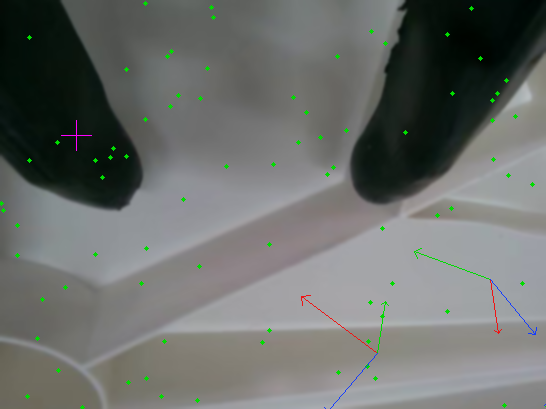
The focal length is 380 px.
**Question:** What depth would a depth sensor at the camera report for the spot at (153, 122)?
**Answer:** 0.104 metres

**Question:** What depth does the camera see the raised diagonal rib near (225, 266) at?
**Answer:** 0.113 metres

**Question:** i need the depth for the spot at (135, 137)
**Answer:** 0.104 metres

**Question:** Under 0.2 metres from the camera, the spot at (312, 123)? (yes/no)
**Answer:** Yes

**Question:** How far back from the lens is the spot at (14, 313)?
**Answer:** 0.096 metres

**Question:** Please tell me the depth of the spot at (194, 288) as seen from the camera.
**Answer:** 0.109 metres

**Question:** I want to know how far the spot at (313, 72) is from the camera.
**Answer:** 0.111 metres

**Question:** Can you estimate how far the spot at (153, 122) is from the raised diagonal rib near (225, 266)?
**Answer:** 0.046 metres

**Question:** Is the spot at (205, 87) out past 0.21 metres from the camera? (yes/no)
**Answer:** No

